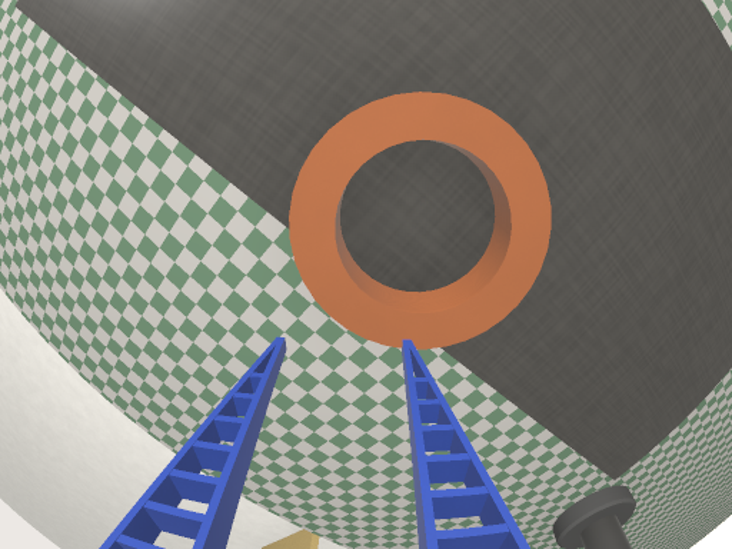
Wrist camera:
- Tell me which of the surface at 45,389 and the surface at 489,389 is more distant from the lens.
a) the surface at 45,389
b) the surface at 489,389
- a) the surface at 45,389
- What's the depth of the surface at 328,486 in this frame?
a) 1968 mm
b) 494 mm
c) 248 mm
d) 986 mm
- c) 248 mm
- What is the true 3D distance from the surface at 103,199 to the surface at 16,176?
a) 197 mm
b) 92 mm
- b) 92 mm
